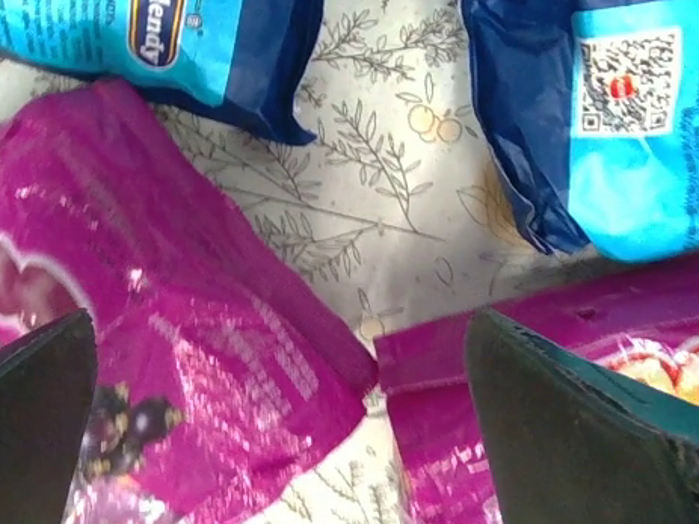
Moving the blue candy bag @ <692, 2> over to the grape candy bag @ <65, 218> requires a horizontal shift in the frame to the left.
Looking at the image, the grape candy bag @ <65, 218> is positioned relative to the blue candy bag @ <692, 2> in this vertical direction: down.
